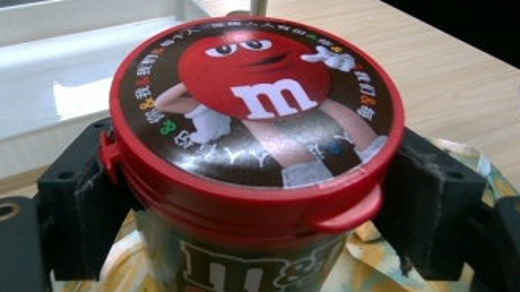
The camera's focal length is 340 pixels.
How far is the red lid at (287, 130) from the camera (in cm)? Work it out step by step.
Physical size ≈ 5.8 cm
Edge pixels: (110, 106), (397, 146)
Size in pixels = √((397 − 110)² + (146 − 106)²) = 290 px
Depth = focal length × physical size ÷ size in pixels = 340 × 5.8 ÷ 290 = 6.8 cm
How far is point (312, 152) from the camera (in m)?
0.06
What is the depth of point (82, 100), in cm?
30.9
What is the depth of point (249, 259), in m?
0.07
